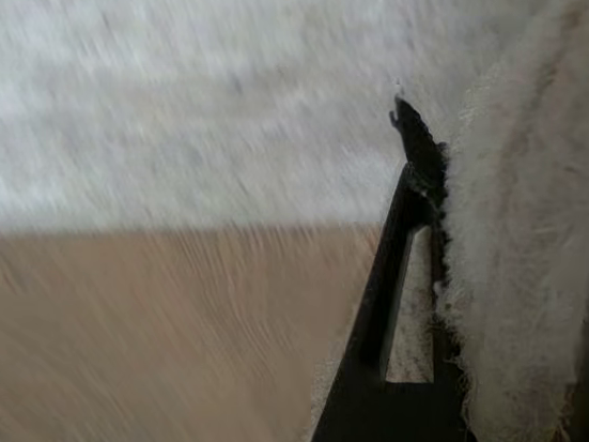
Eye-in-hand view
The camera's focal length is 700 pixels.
<question>What's the depth of point [31, 409] in this frame? Give it in centimeters. Format: JSON</question>
<answer>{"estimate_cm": 71}</answer>
<question>What's the range from the camera to point [361, 135]? Give it in centimeters. Format: JSON</question>
<answer>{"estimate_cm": 37}</answer>
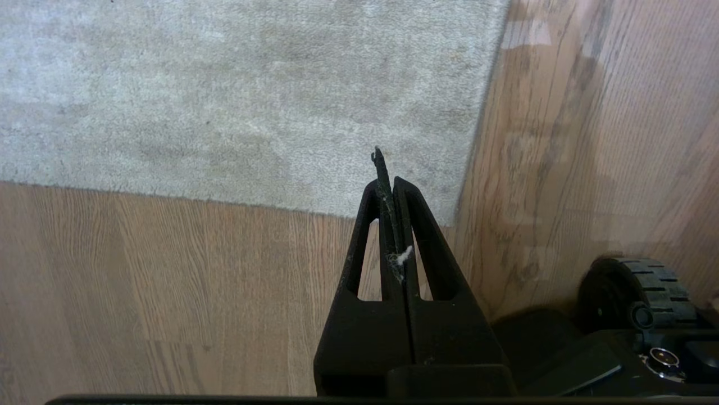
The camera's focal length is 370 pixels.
<question>What's the depth of point [587, 260] in this frame? Give it in centimeters. Format: JSON</question>
<answer>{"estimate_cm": 53}</answer>
<question>What's the range from the camera to point [437, 99]? Give it in centimeters. Format: JSON</question>
<answer>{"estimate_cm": 43}</answer>
